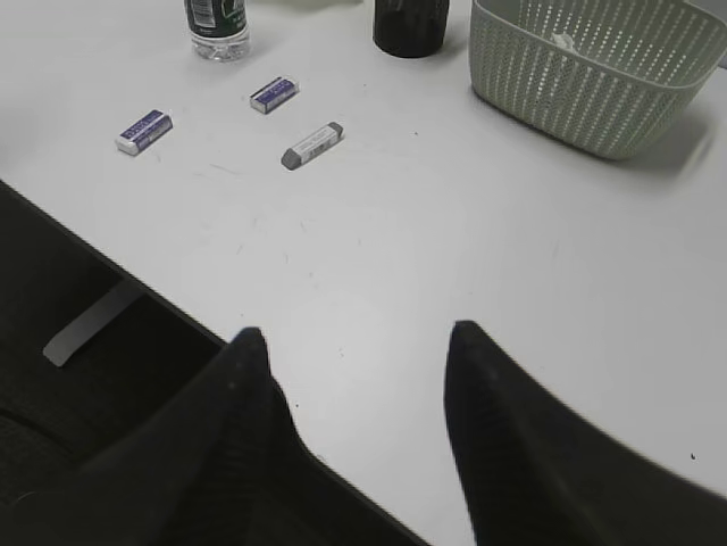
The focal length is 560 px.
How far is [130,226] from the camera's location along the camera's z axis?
434 millimetres

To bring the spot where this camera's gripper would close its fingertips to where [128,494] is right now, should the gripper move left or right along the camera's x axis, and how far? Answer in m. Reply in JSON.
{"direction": "left", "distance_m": 0.026}

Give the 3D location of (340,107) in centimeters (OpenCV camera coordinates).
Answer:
(-2.5, -13.8, 53.4)

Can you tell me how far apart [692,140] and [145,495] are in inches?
22.56

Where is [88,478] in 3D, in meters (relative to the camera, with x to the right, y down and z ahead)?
(-0.034, 0.027, 0.068)

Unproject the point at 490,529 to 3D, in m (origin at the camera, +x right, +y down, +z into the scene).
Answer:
(0.020, 0.045, 0.092)

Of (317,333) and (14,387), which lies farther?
(14,387)

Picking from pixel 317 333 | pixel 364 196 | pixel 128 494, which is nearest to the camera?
pixel 128 494

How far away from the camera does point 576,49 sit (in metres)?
0.588

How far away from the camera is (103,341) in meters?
1.169

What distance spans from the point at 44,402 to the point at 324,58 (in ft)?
3.002

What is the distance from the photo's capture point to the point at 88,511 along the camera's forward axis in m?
0.061

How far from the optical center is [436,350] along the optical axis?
0.372 m

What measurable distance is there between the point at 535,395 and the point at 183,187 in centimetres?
42.0

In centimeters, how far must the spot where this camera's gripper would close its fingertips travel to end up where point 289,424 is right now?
23.7

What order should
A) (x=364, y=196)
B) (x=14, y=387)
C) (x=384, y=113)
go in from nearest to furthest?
(x=364, y=196) → (x=384, y=113) → (x=14, y=387)

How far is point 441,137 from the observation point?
51.2cm

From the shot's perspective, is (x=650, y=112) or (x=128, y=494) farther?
(x=650, y=112)

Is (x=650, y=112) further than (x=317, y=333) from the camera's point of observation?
Yes

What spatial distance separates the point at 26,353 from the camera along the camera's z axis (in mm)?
1153

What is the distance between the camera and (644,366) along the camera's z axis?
36.9 centimetres

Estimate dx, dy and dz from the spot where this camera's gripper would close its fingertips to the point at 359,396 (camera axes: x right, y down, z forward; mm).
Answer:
(-3, 65, 230)

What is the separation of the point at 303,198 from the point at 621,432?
282 mm

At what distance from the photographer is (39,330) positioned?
1.185 metres

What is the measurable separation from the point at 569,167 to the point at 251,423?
1.474 ft

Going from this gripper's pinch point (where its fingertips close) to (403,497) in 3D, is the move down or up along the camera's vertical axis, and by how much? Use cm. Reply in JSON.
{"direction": "down", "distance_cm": 11.2}

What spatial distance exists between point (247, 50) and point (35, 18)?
24.4 cm
